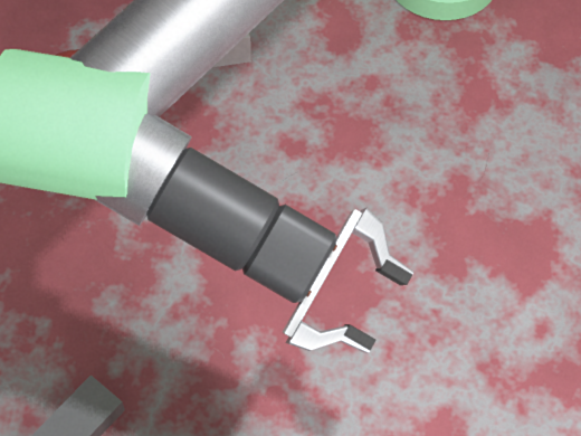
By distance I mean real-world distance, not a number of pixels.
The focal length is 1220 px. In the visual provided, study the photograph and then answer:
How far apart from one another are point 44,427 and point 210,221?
0.30 meters

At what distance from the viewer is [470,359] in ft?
3.38

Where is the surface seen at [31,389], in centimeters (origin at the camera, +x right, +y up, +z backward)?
(-21.5, -14.2, -101.3)

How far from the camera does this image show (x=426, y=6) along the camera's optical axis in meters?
1.18

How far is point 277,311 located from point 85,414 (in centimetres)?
18.5

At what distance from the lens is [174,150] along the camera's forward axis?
0.77 meters

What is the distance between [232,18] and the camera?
0.80 m

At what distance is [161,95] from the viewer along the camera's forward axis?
78.6cm

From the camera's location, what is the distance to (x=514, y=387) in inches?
40.13

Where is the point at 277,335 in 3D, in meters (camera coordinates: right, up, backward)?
(-0.011, -0.100, -1.038)

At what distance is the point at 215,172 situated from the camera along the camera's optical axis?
780mm

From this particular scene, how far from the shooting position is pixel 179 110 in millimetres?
1145

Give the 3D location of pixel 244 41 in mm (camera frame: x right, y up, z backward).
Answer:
(-43, 164, -1141)

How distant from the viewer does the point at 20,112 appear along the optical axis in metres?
0.75
